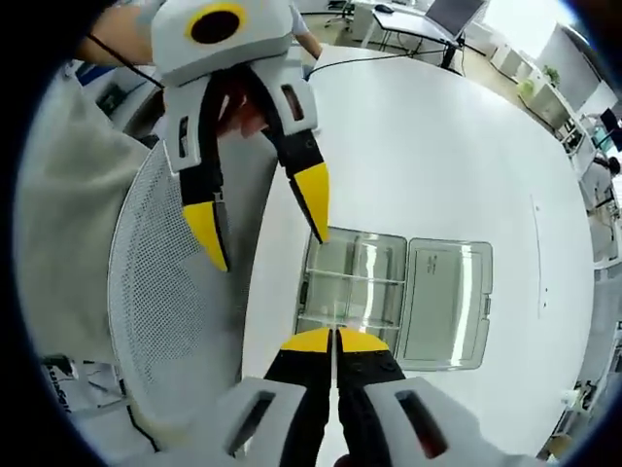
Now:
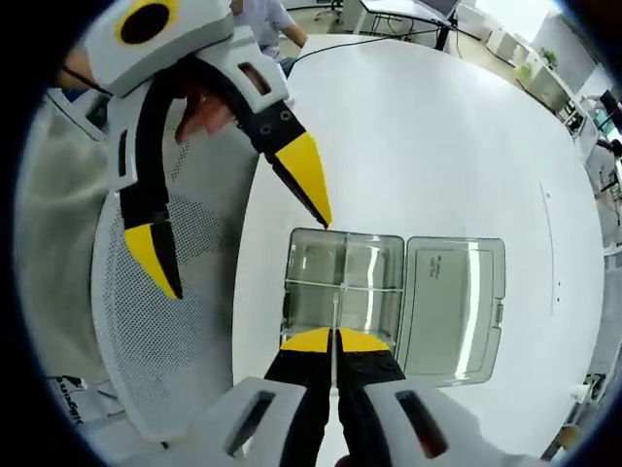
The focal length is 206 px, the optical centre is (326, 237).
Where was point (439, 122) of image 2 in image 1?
[441, 138]
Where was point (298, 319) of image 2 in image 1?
[312, 306]
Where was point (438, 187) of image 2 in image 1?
[437, 197]
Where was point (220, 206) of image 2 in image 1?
[241, 203]
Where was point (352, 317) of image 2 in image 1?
[358, 307]
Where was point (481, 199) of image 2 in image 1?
[475, 209]
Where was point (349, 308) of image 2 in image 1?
[356, 299]
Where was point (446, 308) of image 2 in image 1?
[441, 301]
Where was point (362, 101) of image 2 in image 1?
[372, 115]
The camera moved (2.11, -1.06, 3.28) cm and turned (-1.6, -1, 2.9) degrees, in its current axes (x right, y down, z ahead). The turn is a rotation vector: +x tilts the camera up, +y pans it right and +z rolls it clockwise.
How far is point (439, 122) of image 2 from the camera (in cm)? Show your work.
Same point in image 1: (441, 138)
Lens distortion: too large to triangulate
Estimated depth ≈ 28.7 cm
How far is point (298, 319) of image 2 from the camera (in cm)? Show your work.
Same point in image 1: (312, 306)
Lens distortion: small
With the camera's turn undone = (312, 306) rotated by (1.6, 1, -2.9) degrees = (319, 300)
Shift in x = 319 − 298 = 21 px
Pixels from centre = 319 − 326 = -7 px
Depth = (focal length × move right − pixels from centre × move ahead) / shift = (206 × 2.11 − (-7) × 3.28) / 21 = (434.66 − (-22.96)) / 21 = 457.62 / 21 = 21.8 cm
